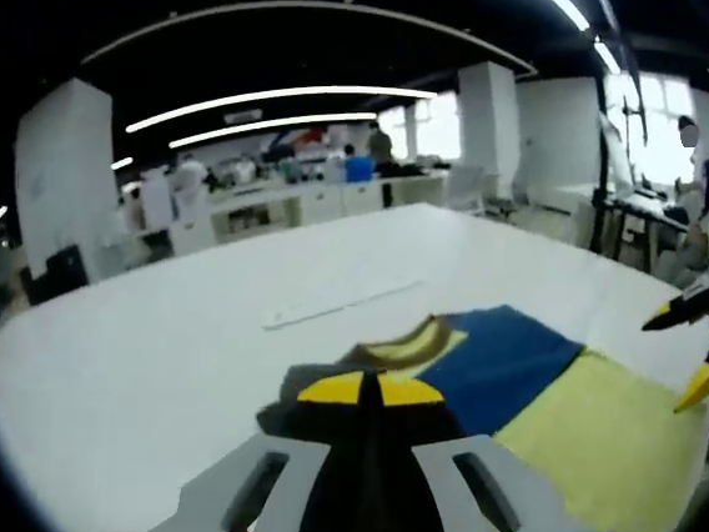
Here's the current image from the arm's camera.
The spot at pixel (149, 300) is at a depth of 51.0 centimeters.
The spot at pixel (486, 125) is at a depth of 346.7 centimeters.
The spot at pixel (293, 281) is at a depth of 53.2 centimeters.
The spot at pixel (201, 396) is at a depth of 25.3 centimeters.
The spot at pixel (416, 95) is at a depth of 493.7 centimeters.
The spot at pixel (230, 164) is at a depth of 546.7 centimeters.
